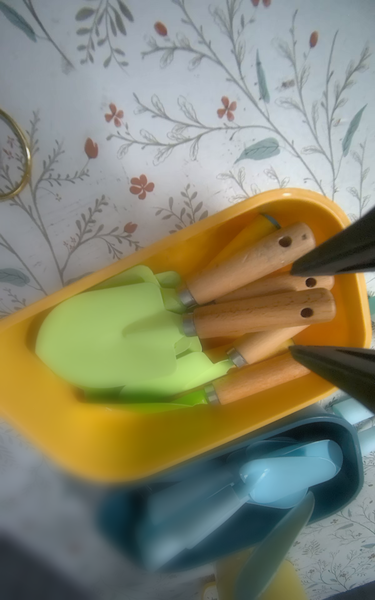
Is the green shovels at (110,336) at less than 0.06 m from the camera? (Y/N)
N.

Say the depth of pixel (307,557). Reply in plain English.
It's about 0.406 m away.

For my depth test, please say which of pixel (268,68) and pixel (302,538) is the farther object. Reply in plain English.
Pixel (302,538) is farther.

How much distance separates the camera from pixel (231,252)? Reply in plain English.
0.148 m from the camera.

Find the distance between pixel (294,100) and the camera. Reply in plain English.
About 0.157 m.

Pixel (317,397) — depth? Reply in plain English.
I'd say 0.164 m.

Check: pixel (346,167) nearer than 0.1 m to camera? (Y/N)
N.

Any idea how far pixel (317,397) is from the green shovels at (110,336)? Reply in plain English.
Estimated: 0.155 m.

